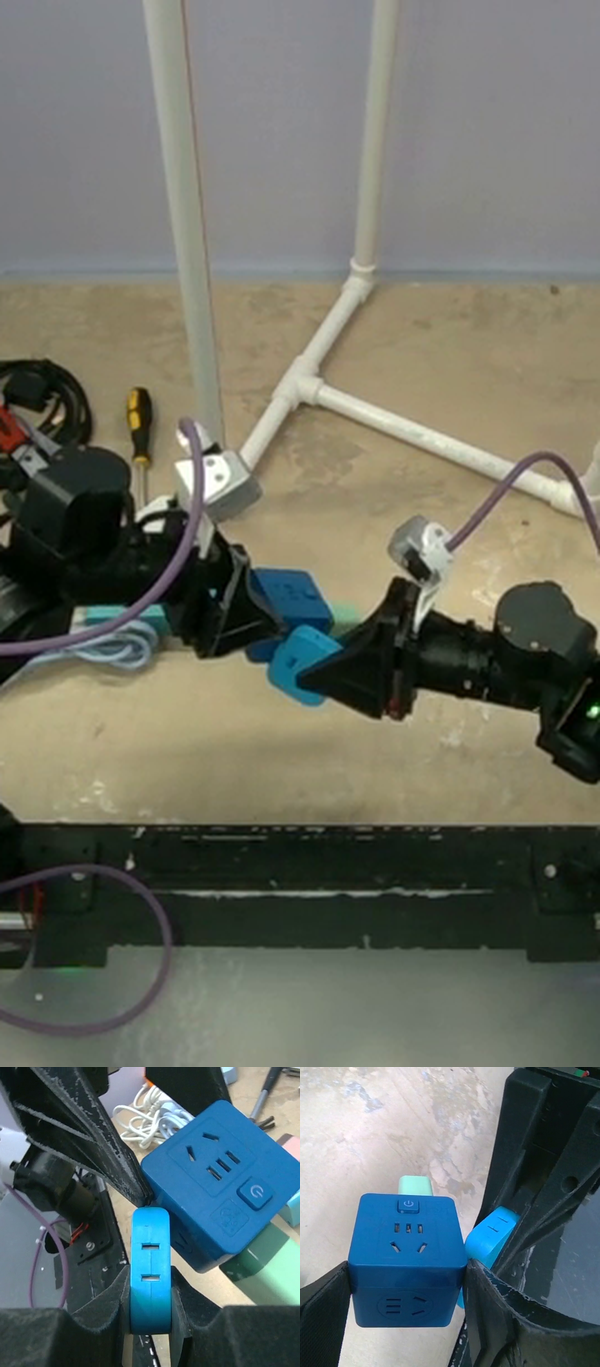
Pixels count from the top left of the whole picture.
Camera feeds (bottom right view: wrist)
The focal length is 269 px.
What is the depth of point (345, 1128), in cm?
36.7
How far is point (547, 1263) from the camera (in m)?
0.415
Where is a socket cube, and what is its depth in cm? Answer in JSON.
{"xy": [407, 1248], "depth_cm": 13.5}
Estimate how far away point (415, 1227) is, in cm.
14.5
